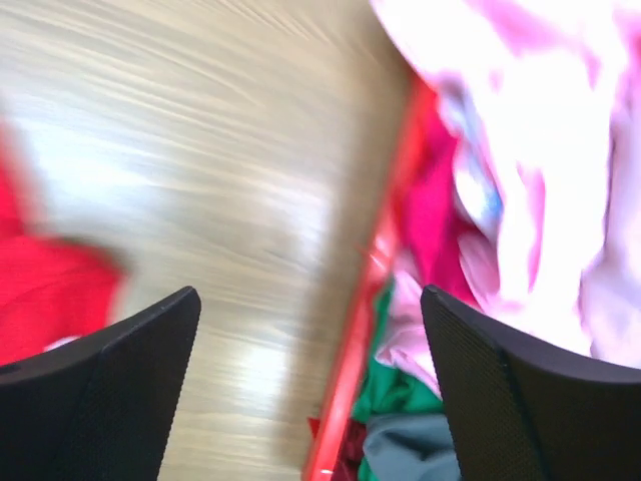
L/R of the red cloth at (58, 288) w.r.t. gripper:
left
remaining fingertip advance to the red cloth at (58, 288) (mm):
78
